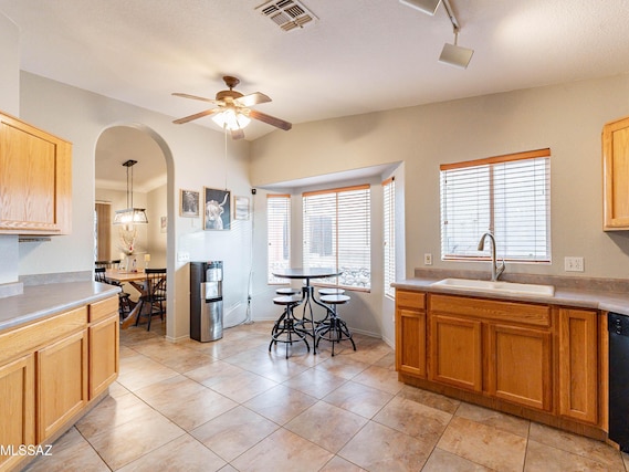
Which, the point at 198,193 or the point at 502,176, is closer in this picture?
the point at 502,176

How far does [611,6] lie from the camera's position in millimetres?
1781

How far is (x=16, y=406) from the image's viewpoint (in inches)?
63.1

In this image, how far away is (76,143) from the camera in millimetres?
3008

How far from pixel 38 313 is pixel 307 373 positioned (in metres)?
2.21

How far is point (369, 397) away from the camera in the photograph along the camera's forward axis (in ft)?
8.43

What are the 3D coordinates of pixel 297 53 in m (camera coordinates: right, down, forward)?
(-0.13, -1.43, 2.39)

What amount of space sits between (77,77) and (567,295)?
4.54 metres

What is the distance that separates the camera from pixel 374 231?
4155mm

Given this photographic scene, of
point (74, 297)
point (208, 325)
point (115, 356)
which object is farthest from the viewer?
point (208, 325)

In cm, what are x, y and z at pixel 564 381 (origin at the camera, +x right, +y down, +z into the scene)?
(170, 99, 210)

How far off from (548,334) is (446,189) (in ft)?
5.13

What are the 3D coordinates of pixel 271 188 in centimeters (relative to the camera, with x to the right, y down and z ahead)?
(-71, -77, 494)

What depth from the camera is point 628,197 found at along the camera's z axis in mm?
2157

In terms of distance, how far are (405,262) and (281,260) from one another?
89.1 inches

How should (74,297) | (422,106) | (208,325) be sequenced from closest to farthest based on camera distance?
1. (74,297)
2. (422,106)
3. (208,325)

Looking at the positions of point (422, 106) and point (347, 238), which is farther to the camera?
point (347, 238)

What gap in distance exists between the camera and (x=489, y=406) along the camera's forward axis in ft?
7.98

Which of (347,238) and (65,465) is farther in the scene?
(347,238)

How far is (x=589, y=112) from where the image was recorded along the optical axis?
2.50 metres

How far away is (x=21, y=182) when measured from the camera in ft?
6.92

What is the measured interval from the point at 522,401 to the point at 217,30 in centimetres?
343

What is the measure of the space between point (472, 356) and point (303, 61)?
275 centimetres
